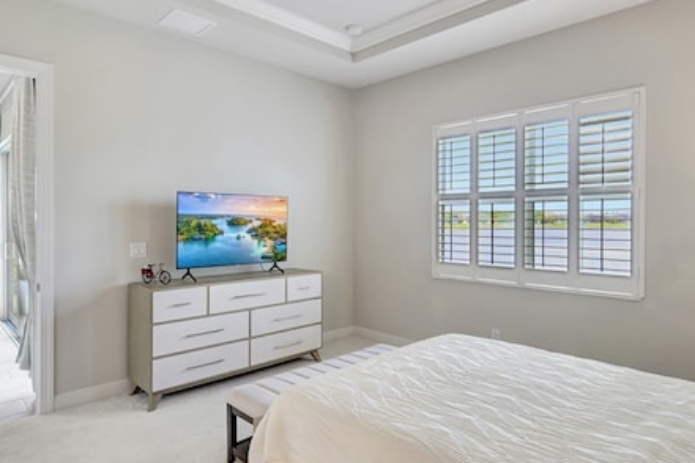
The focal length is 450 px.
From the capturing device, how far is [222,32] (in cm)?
358

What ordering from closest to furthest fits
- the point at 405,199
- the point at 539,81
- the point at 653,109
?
the point at 653,109 → the point at 539,81 → the point at 405,199

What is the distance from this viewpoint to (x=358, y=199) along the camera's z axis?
17.0ft

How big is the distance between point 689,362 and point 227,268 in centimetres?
359

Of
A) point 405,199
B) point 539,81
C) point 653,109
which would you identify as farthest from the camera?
point 405,199

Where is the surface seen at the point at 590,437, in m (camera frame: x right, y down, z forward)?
(0.84, 0.71, 1.55)

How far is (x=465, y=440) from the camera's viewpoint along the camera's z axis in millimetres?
1508

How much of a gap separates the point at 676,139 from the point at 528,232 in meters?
1.20

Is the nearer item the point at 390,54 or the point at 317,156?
the point at 390,54

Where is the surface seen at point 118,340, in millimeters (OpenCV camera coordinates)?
(-1755, 842, 3457)

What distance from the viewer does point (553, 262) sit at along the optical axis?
11.8 ft

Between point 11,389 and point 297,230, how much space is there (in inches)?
107

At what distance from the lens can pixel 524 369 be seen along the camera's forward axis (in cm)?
224

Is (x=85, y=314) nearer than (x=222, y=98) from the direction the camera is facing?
Yes

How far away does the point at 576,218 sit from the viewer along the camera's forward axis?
11.4 ft

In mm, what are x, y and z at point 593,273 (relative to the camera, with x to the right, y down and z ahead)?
(1867, 318, 3400)

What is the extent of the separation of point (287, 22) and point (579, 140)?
8.26 feet

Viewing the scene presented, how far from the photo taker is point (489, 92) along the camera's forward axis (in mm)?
3974

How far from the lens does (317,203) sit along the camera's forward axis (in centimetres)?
487

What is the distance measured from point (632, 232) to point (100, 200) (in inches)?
153

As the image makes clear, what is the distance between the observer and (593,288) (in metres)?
3.40

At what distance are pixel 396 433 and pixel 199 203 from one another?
8.77 ft

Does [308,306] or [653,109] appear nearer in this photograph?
[653,109]
